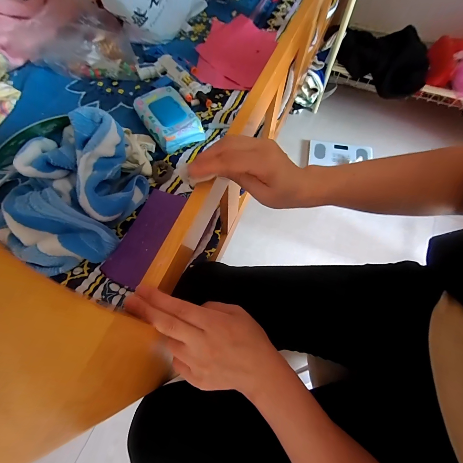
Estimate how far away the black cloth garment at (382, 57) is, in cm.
87.5
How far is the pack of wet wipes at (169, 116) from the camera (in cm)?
57.2
